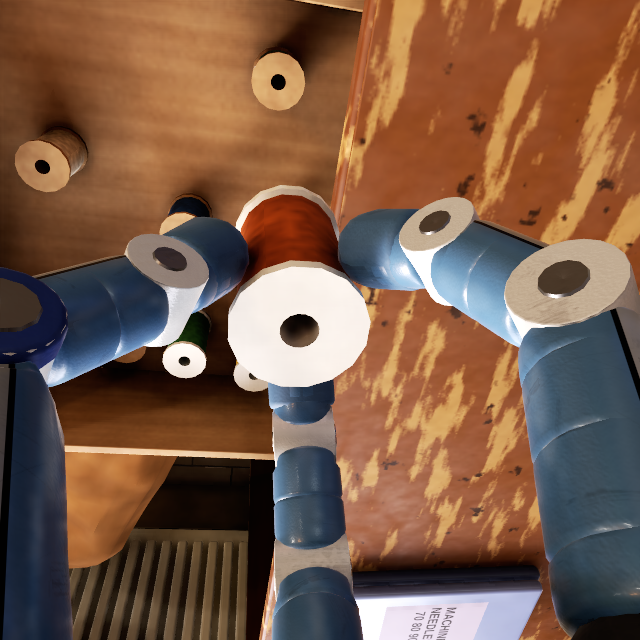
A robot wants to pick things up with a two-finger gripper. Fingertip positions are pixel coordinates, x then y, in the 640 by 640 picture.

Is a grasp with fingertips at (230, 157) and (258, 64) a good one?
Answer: No

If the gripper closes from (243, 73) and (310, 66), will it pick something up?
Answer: Yes

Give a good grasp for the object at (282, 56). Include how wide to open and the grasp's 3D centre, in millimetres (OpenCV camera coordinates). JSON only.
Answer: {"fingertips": [[236, 83], [318, 67]], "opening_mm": 54, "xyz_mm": [-27, -157, 342]}

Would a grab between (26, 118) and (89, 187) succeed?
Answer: Yes

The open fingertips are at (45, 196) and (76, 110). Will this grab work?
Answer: Yes

